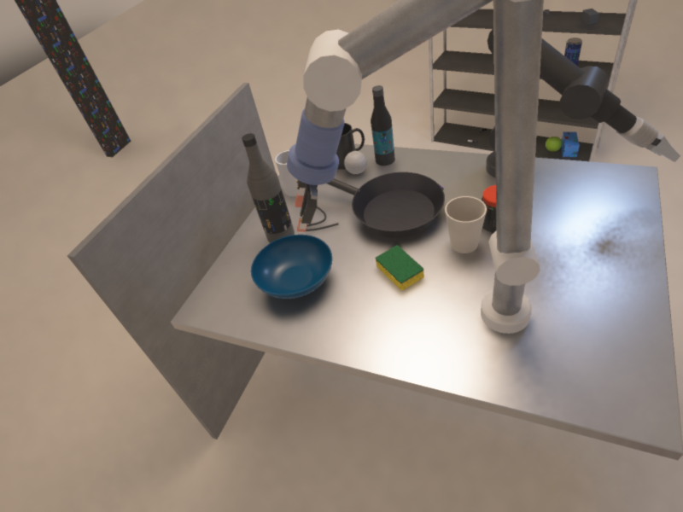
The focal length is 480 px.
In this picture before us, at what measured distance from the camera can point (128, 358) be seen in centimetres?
200.2

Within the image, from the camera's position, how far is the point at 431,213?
1236mm

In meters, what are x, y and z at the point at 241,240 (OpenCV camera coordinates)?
(-0.271, -0.043, 1.286)

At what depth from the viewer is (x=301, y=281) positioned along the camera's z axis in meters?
1.139

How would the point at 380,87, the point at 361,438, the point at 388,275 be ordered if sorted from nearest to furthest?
the point at 388,275, the point at 380,87, the point at 361,438

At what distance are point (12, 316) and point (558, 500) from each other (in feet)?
7.982

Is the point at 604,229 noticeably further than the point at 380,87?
No

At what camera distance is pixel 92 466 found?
168.8 cm

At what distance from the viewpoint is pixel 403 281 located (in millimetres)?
1055

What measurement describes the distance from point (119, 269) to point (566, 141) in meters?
2.220

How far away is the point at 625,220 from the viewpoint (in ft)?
3.677

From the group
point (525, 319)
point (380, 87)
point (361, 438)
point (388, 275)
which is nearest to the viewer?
point (525, 319)

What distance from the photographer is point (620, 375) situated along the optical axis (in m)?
0.860

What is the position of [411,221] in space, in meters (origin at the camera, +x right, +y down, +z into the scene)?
(0.181, -0.089, 1.227)

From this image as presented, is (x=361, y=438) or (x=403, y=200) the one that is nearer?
(x=403, y=200)

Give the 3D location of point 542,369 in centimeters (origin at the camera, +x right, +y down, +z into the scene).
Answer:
(37.6, 21.1, 89.1)

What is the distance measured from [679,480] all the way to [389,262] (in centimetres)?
110.7

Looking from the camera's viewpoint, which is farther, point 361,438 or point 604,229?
point 361,438

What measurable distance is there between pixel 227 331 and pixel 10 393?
4.865 feet

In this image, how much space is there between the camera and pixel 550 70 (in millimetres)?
1026

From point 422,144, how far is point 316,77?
2.286 meters

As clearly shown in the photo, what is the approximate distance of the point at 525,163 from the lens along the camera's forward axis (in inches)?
27.26

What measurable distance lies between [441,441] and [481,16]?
1.919m
